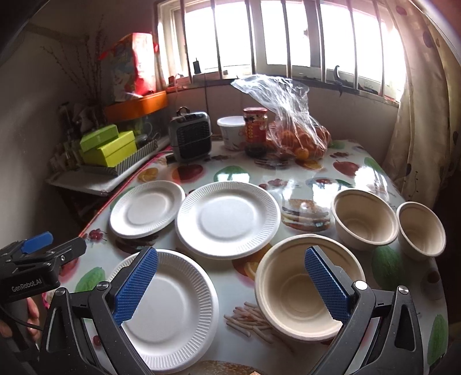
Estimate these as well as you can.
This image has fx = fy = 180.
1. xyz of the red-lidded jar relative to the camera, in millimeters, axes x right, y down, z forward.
(65, -206, 421)
